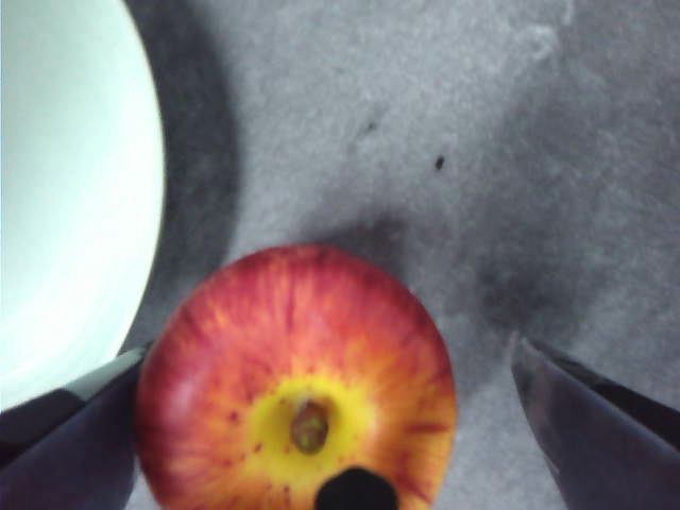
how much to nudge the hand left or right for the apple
0.009 meters to the left
